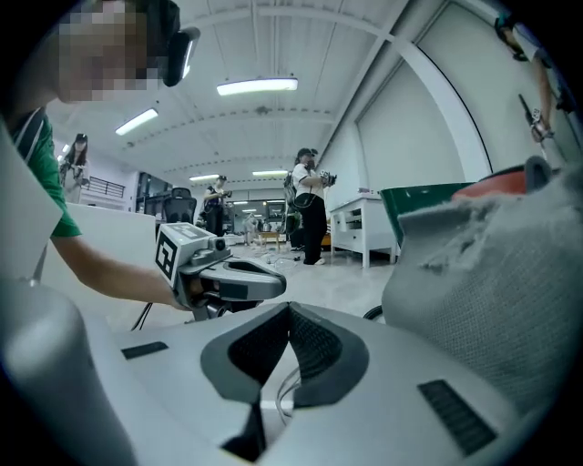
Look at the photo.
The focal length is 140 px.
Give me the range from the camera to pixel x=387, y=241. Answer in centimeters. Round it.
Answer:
About 141 centimeters
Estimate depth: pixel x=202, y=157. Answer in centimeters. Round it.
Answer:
About 347 centimeters
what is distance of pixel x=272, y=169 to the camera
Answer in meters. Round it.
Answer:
About 4.29 meters
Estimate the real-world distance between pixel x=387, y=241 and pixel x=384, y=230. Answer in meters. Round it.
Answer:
About 0.14 meters
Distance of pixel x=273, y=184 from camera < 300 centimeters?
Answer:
Nope
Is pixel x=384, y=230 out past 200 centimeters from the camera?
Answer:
Nope
